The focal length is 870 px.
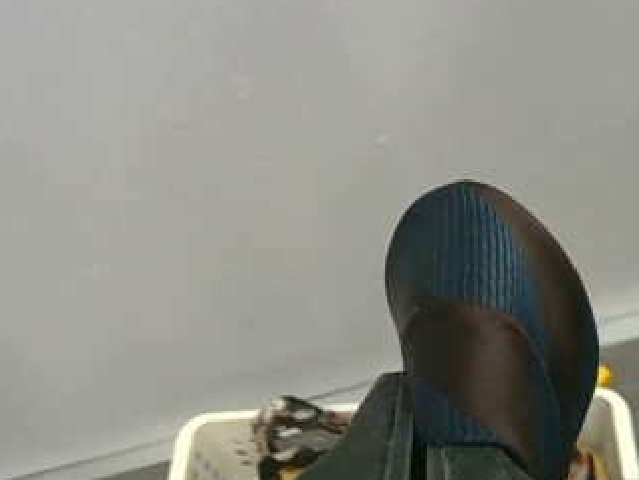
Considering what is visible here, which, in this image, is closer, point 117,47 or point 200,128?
point 117,47

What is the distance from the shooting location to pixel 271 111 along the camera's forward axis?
1.608 feet

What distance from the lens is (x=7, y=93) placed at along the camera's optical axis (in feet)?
1.515

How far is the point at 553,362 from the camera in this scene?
0.132 m

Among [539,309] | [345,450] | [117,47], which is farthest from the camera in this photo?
[117,47]

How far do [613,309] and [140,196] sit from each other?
14.58 inches

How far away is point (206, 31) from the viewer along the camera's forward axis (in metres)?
0.450

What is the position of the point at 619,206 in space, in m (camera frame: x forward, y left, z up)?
(0.583, -0.208, 0.023)

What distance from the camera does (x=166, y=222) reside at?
53.8 centimetres

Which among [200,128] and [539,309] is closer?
[539,309]

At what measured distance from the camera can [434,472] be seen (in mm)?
96

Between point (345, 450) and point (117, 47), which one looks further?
point (117, 47)

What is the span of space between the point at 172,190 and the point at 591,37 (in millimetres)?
255

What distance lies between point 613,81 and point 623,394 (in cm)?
24.4

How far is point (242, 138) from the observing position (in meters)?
0.501

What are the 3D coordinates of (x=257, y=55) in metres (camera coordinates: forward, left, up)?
(0.464, 0.030, 0.095)

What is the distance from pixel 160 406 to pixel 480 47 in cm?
36.8

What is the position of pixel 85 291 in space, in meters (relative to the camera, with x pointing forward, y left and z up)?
(0.571, 0.145, -0.033)

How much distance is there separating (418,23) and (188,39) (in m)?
0.118

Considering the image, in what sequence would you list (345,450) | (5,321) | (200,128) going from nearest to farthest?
1. (345,450)
2. (200,128)
3. (5,321)

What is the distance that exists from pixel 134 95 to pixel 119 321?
7.18 inches

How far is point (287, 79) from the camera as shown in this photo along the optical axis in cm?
47.7

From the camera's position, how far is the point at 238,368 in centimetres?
65.1
